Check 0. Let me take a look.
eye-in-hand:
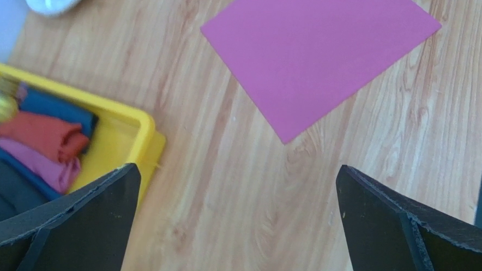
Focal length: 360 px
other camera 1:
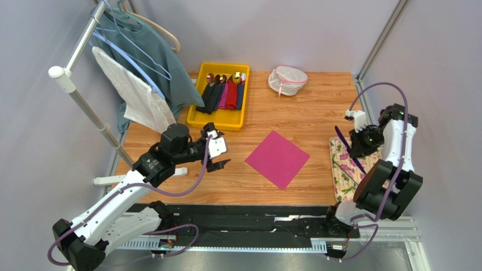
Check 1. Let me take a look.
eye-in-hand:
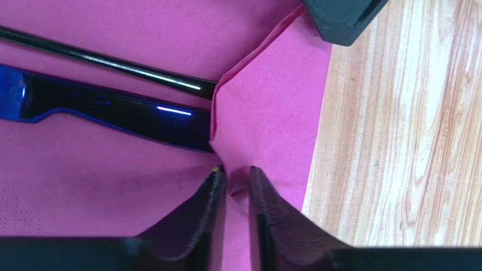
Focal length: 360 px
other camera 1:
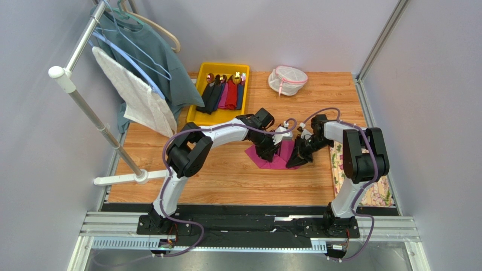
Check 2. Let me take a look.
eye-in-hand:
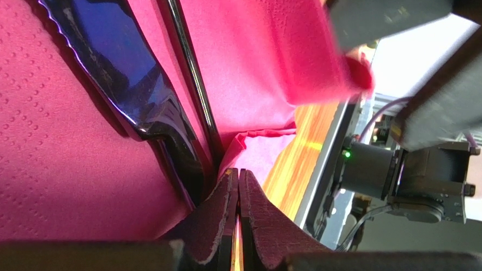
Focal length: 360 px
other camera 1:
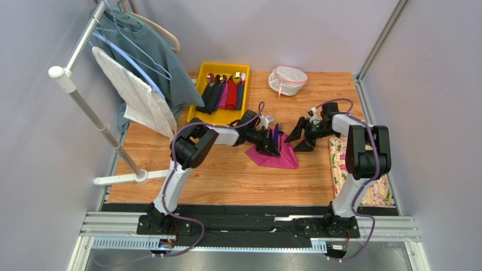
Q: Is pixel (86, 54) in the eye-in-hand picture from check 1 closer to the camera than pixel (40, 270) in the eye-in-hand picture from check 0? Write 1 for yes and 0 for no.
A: 0
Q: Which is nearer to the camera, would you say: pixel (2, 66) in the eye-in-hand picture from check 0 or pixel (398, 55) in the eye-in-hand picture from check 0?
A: pixel (398, 55) in the eye-in-hand picture from check 0
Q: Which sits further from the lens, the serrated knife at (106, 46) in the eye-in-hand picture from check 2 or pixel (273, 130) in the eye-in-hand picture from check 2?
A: pixel (273, 130) in the eye-in-hand picture from check 2
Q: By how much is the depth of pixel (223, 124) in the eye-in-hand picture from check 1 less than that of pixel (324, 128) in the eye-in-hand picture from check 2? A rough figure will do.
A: 22 centimeters
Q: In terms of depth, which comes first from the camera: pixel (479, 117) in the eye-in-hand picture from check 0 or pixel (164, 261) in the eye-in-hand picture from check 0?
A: pixel (479, 117) in the eye-in-hand picture from check 0
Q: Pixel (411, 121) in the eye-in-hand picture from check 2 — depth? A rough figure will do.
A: 10 centimeters
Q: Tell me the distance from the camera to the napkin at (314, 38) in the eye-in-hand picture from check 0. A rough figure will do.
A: 40 centimeters
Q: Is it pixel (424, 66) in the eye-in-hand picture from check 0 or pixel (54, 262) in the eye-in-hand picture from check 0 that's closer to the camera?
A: pixel (54, 262) in the eye-in-hand picture from check 0
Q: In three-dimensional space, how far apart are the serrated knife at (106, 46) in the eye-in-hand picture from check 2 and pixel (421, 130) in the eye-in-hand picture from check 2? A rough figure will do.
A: 9 centimeters
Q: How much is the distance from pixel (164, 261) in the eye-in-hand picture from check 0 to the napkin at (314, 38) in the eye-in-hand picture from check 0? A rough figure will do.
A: 31 centimeters
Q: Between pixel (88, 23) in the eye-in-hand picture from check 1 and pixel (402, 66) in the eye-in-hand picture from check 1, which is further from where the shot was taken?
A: pixel (402, 66) in the eye-in-hand picture from check 1
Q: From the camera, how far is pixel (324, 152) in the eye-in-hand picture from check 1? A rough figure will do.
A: 17 centimeters
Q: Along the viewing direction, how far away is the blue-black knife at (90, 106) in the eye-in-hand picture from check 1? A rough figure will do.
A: 13 centimeters
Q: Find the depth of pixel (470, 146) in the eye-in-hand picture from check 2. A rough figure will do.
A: 37 centimeters
